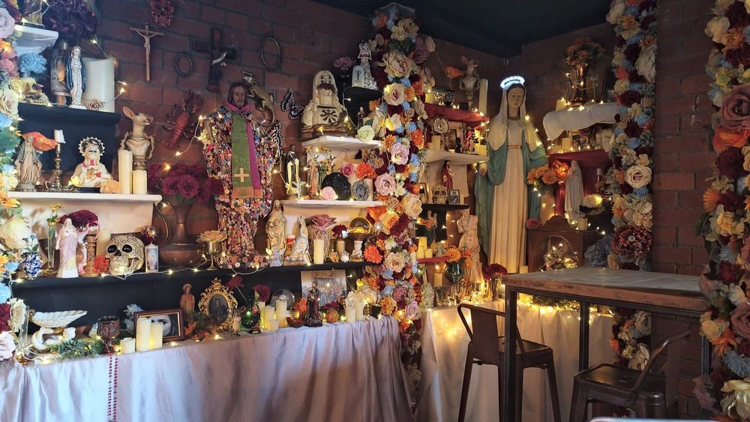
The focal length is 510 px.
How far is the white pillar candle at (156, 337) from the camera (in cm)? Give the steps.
Opposite edges: (157, 321), (156, 349)
Physical span ~ 14.2 cm
Span in the image = sqrt((157 - 156)**2 + (349 - 321)**2) = 28 px
Depth = focal length * physical span / span in the image = 510 * 14.2 / 28 = 258.6 cm
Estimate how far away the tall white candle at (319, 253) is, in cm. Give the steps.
Opposite edges: (318, 238), (319, 264)
Physical span ~ 16.8 cm
Span in the image = sqrt((319 - 318)**2 + (264 - 238)**2) = 26 px
Depth = focal length * physical span / span in the image = 510 * 16.8 / 26 = 329.5 cm
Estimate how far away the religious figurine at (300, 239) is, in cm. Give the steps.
Opposite edges: (300, 216), (300, 264)
Physical span ~ 30.8 cm
Span in the image = 264 - 216 = 48 px
Depth = focal length * physical span / span in the image = 510 * 30.8 / 48 = 327.2 cm
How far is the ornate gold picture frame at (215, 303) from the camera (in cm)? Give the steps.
Opposite edges: (200, 294), (231, 320)
Physical span ~ 23.9 cm
Span in the image = sqrt((231 - 200)**2 + (320 - 294)**2) = 40 px
Depth = focal length * physical span / span in the image = 510 * 23.9 / 40 = 304.7 cm
